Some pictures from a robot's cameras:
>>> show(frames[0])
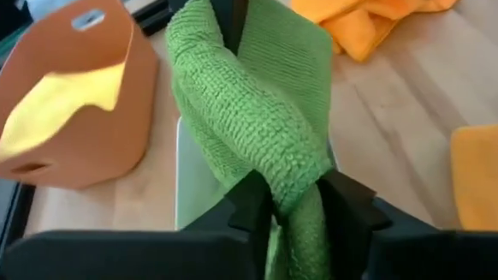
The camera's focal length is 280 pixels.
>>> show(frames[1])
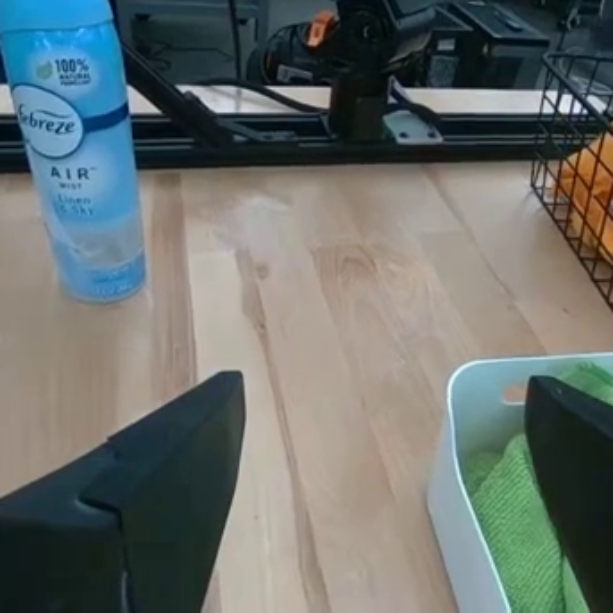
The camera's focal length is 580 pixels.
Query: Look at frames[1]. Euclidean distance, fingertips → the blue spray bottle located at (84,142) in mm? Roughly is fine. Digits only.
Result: 267
